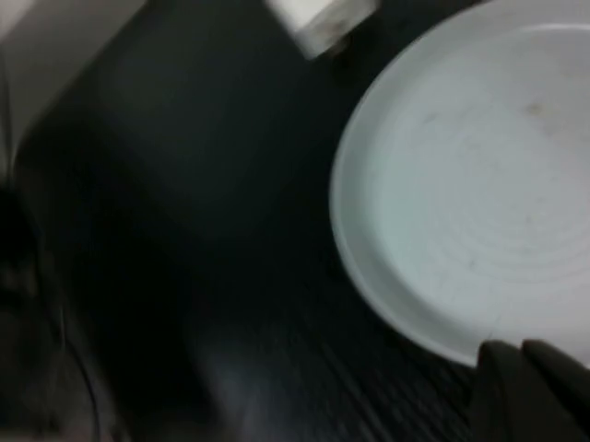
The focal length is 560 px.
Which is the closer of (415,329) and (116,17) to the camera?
(415,329)

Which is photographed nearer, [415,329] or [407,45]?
[415,329]

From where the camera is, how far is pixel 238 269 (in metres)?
0.356

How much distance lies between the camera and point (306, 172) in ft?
1.178

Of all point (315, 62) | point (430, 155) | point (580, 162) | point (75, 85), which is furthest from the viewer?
point (75, 85)

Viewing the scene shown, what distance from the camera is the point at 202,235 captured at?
37.5cm

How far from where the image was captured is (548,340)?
268mm

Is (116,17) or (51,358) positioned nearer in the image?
(51,358)

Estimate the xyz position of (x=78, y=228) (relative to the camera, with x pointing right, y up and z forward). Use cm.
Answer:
(-16.1, 0.3, 42.3)

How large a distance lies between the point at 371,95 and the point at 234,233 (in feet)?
0.412

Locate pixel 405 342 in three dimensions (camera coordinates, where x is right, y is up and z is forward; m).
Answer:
(0.060, -0.058, 0.299)

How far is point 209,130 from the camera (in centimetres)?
40.2

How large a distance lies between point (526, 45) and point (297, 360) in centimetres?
22.3

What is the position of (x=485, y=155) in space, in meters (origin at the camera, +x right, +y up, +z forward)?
(0.108, 0.044, 0.315)

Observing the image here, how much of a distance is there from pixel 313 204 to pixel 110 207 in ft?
0.535

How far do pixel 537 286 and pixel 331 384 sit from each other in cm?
11.9

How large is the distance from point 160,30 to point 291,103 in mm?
148

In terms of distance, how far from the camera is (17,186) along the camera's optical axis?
466 mm

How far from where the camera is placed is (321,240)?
0.339 m

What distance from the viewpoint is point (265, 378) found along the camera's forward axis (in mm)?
324

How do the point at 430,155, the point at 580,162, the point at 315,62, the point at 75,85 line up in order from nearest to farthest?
the point at 580,162
the point at 430,155
the point at 315,62
the point at 75,85

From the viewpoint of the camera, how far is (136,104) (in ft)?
1.438

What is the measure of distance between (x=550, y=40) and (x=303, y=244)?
0.182 meters
